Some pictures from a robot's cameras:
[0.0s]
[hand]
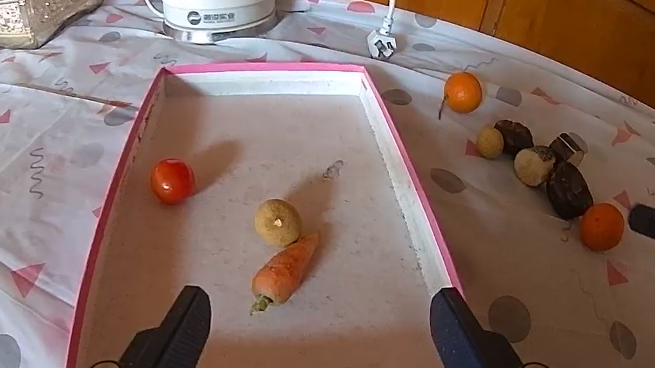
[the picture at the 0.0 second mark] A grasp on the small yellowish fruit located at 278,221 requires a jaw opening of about 1.0 inches.
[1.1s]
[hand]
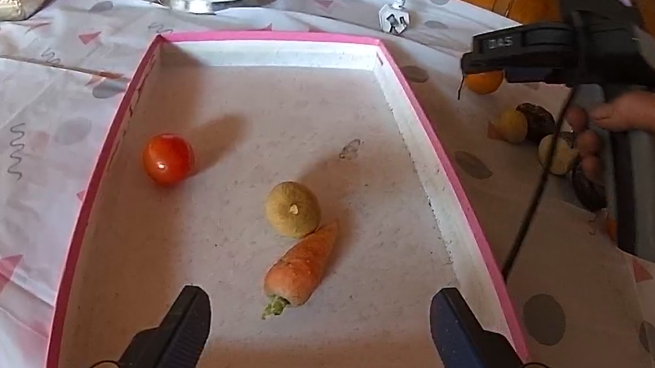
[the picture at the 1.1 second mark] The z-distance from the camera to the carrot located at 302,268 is 6.5 inches.
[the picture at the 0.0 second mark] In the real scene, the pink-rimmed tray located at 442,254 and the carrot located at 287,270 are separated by 3.3 inches, point to point.
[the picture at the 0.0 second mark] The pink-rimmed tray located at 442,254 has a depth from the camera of 8.1 inches.
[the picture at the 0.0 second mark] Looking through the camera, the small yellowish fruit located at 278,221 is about 8.6 inches away.
